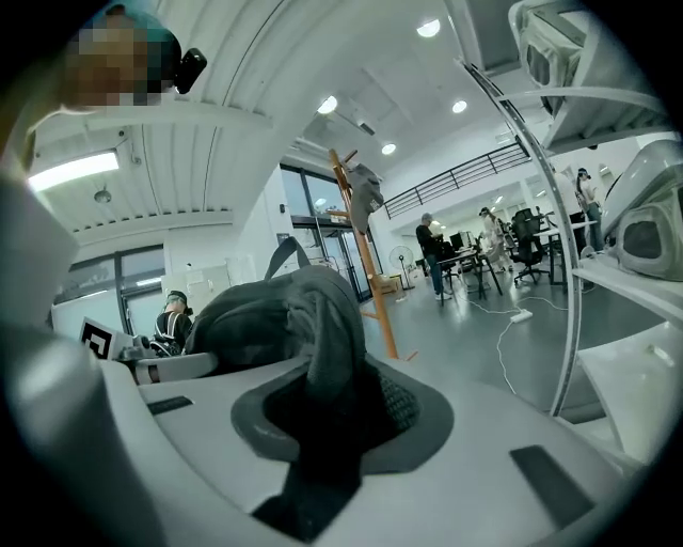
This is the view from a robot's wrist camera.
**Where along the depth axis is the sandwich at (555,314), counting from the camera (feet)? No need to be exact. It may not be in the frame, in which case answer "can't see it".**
can't see it

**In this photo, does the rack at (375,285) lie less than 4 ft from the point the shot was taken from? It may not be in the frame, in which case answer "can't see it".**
yes

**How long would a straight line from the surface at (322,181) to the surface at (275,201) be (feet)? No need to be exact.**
Going straight from the surface at (322,181) to the surface at (275,201) covers 8 ft.

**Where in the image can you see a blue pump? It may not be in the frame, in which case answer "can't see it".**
can't see it

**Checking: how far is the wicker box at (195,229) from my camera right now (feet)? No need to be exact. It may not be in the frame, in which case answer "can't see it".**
can't see it

